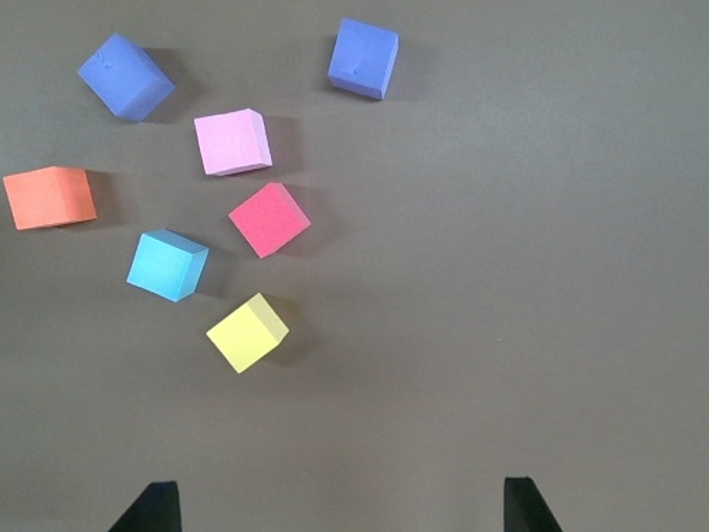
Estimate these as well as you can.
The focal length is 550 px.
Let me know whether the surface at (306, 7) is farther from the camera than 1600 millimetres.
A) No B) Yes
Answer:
A) No
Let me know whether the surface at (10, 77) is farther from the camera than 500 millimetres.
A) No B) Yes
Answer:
B) Yes
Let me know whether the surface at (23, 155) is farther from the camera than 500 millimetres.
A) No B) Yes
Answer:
B) Yes
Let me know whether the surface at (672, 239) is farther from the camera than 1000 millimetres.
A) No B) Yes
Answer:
A) No
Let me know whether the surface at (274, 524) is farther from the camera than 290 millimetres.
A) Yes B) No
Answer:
A) Yes
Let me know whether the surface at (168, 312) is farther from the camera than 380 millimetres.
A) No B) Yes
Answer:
B) Yes
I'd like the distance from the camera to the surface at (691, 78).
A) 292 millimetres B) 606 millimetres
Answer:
B) 606 millimetres
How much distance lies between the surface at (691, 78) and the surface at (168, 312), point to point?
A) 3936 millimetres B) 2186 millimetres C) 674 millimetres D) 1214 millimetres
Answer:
C) 674 millimetres
